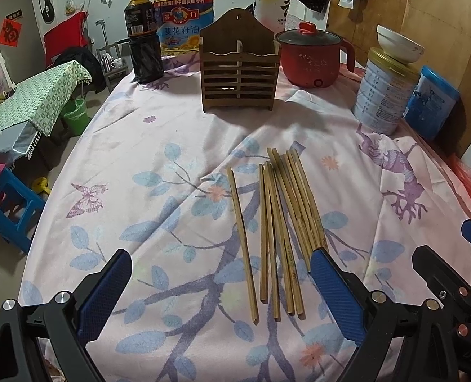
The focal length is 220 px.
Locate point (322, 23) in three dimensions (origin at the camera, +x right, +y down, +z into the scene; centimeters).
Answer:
(56.6, -104.7, 101.9)

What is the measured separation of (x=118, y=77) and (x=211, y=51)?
225.7 centimetres

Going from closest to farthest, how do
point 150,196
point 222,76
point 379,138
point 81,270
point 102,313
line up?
point 102,313 < point 81,270 < point 150,196 < point 222,76 < point 379,138

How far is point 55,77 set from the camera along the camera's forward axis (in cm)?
112.4

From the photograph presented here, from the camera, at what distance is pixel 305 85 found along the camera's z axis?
1.618 feet

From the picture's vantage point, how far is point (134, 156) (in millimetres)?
333

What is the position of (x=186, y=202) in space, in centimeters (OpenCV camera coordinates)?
(-6.4, 1.6, 28.5)

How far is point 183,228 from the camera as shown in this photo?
26.3cm

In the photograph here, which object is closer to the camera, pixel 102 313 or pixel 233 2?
pixel 102 313

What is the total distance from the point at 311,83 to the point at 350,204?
0.338 m

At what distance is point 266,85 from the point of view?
38.3cm

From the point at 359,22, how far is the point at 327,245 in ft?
3.467

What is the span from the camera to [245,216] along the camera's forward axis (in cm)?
28.0

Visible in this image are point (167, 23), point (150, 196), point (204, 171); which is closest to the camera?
point (150, 196)

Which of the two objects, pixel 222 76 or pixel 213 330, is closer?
pixel 213 330

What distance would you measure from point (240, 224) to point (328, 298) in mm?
182

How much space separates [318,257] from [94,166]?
13.96 inches

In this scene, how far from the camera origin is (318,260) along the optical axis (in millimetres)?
106

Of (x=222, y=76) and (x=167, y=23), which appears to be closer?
(x=222, y=76)

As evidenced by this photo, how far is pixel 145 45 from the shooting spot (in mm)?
425

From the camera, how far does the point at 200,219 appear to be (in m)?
0.273

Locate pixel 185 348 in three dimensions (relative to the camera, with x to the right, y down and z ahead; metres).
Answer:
(-0.048, 0.158, 0.177)

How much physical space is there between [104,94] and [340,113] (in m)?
2.411
